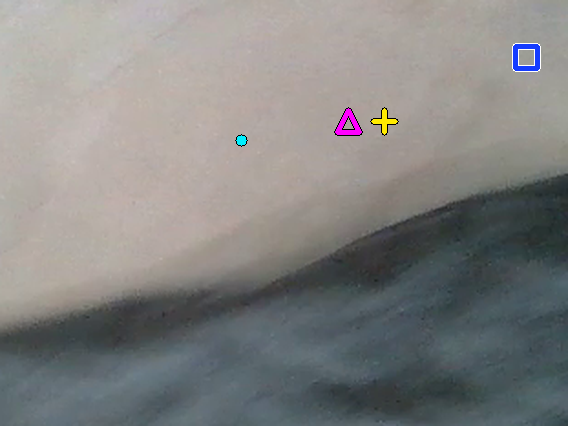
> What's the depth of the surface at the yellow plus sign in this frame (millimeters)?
Roughly 153 mm
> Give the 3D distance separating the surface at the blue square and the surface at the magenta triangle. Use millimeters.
Roughly 38 mm
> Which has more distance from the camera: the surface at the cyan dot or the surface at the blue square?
The surface at the cyan dot
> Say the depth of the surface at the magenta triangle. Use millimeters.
Roughly 156 mm
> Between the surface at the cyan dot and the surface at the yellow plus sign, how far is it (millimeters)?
Roughly 33 mm
